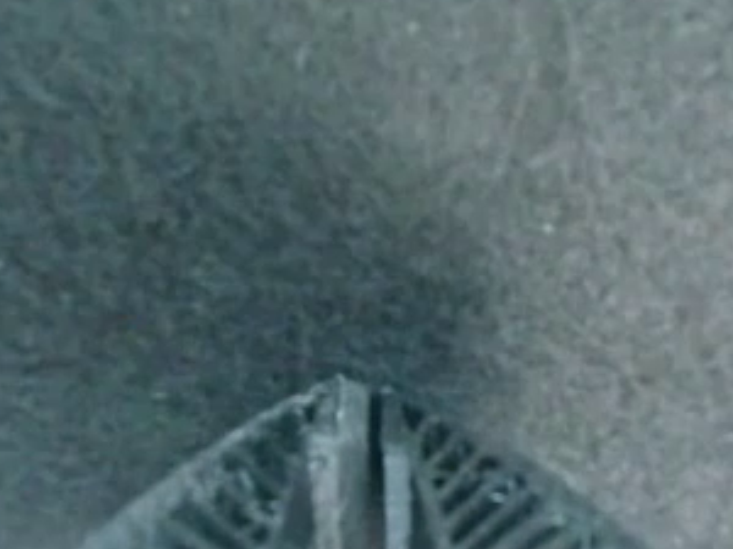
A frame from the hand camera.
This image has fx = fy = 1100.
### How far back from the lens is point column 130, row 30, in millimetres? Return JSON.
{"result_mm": 136}

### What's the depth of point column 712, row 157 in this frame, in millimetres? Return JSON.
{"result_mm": 135}

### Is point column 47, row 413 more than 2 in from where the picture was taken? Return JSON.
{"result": true}

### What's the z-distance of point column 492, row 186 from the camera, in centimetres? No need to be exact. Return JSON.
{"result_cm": 14}

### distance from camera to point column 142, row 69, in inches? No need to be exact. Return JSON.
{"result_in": 5}

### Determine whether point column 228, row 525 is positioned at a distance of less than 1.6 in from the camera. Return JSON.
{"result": false}

